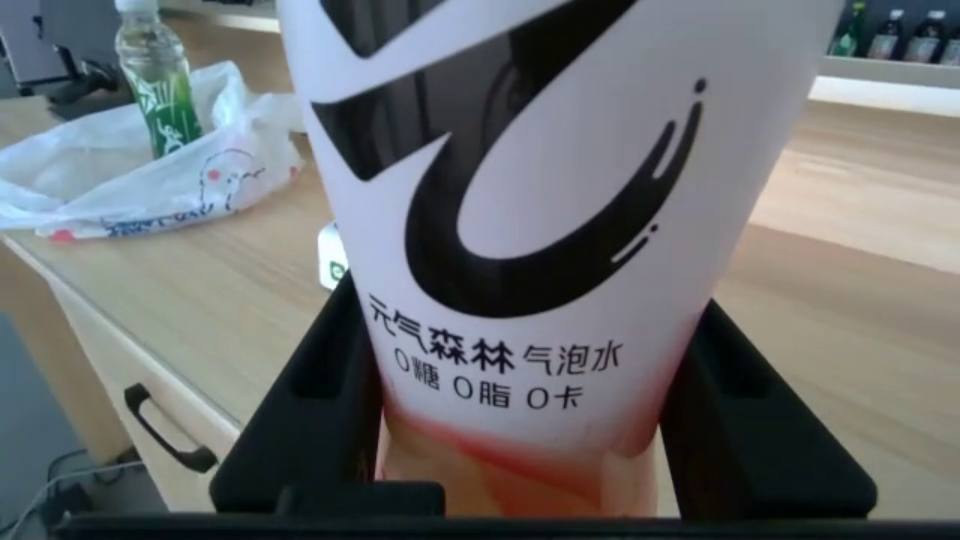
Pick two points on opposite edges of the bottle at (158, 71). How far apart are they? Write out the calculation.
Real span ≈ 6.6 cm
Endpoints: (130, 82), (186, 61)
Apparent span = √((186 - 130)² + (82 - 61)²) = 60 px
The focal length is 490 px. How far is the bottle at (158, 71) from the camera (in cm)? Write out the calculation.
Depth = focal length · real span / apparent span = 490 · 6.6 / 60 = 53.9 cm
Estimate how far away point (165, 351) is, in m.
0.373
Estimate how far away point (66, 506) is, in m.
1.289
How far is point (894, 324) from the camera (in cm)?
39.8
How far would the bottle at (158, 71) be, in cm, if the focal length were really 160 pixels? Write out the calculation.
Depth = focal length · real span / apparent span = 160 · 6.6 / 60 = 17.6 cm
